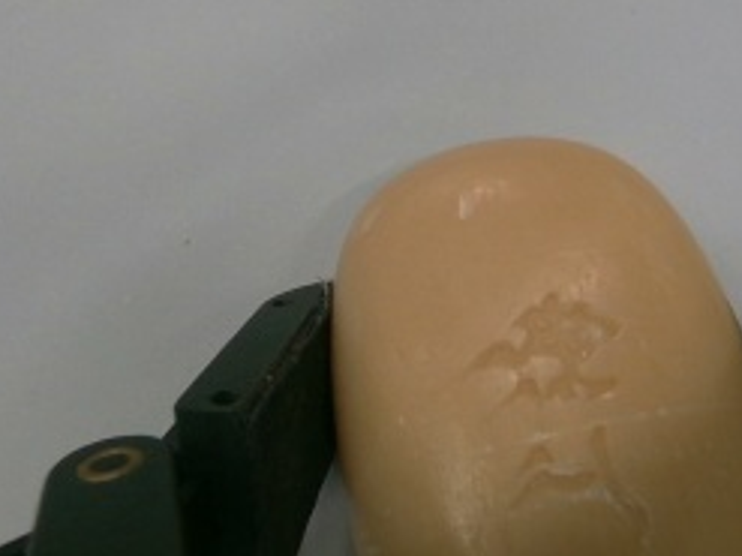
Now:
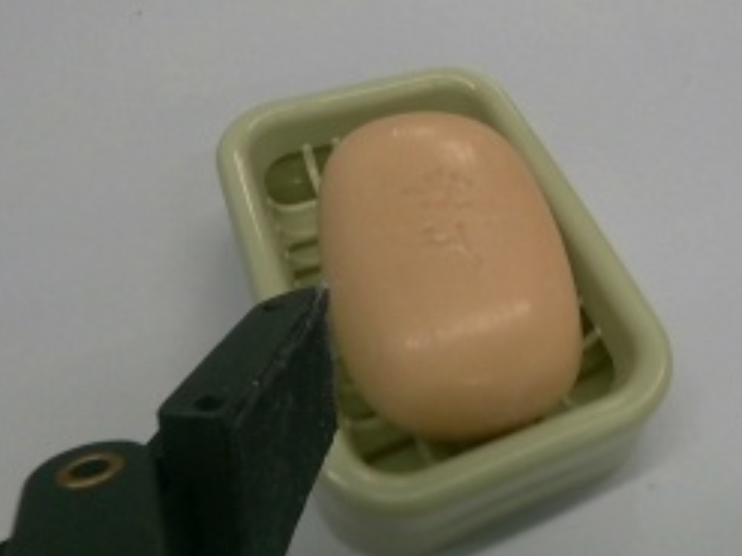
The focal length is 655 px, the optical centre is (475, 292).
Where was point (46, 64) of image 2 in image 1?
out of view
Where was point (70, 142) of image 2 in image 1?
out of view
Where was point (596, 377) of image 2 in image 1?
out of view
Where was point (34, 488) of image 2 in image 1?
on the gripper
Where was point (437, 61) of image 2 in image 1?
out of view
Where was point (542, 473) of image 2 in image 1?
out of view
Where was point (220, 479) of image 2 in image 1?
on the gripper
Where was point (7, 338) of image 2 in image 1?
out of view
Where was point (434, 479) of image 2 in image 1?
out of view
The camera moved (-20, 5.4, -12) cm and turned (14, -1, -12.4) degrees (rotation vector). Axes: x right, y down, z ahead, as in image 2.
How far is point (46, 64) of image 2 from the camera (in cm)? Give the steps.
Same point in image 1: out of view, so can't triangulate
Depth: about 23.1 cm
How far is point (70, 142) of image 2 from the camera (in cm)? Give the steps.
Same point in image 1: out of view, so can't triangulate
Depth: about 21.2 cm
